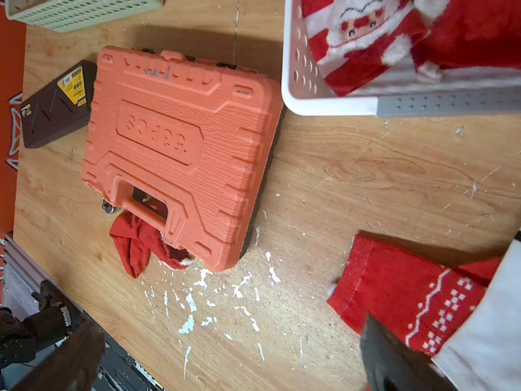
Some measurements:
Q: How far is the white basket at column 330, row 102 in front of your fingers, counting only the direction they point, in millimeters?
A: Roughly 124 millimeters.
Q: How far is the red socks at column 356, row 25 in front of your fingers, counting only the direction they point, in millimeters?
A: Roughly 175 millimeters.
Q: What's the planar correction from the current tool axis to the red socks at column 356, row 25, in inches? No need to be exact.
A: Right: 4 inches / up: 4 inches.
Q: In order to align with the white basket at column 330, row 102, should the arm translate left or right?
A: Right.
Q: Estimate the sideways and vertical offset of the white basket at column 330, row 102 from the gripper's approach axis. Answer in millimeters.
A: Right: 65 millimeters / up: 51 millimeters.
